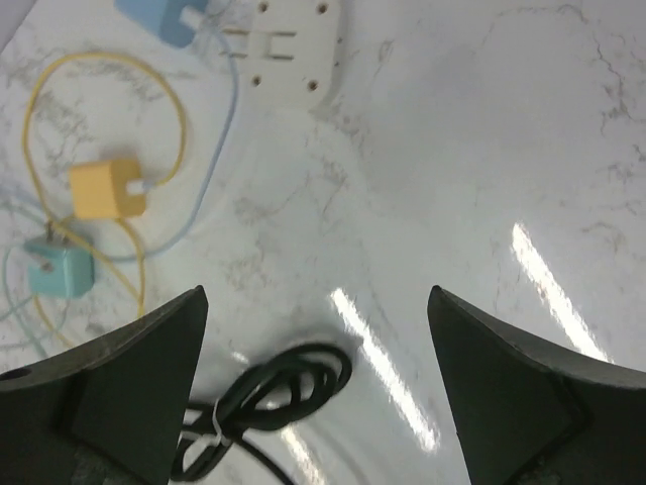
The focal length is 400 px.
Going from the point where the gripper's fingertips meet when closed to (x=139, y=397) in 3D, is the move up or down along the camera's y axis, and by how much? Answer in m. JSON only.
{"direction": "down", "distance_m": 0.017}

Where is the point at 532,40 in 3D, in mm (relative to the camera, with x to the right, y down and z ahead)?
(106, -101, 196)

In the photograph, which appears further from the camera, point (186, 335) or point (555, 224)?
point (555, 224)

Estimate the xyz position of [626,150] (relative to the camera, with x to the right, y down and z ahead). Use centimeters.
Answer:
(14.9, -4.6, 19.1)

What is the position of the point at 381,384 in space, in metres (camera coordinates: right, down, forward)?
(0.039, 0.092, 0.258)

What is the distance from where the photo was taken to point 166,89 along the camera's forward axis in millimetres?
272

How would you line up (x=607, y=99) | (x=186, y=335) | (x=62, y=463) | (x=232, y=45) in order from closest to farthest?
1. (x=62, y=463)
2. (x=186, y=335)
3. (x=607, y=99)
4. (x=232, y=45)

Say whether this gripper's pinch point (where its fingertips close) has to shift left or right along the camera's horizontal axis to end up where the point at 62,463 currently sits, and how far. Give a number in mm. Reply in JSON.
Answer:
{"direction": "left", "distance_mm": 43}

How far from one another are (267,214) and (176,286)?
99mm

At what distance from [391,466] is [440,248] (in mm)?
155

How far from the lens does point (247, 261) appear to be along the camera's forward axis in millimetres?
275

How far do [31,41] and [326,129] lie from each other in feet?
0.84

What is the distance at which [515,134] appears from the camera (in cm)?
20.6

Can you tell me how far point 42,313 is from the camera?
14.18 inches

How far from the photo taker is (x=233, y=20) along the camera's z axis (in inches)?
9.74

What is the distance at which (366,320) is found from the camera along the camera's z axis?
0.830 ft

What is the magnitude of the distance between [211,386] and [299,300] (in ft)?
0.36

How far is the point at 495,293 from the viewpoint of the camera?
223 millimetres

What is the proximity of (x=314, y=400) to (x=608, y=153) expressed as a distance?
20.8cm

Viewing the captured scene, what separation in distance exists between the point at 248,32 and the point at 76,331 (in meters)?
0.29

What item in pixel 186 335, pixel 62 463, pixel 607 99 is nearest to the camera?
pixel 62 463

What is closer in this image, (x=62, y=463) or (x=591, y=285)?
(x=62, y=463)

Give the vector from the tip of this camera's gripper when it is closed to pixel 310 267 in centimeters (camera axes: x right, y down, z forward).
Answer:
(-0.5, -0.5, 11.1)

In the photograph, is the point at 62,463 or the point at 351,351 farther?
the point at 351,351

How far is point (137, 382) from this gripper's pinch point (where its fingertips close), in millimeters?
70

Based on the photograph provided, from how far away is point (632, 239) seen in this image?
197 millimetres

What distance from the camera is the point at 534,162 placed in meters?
0.20
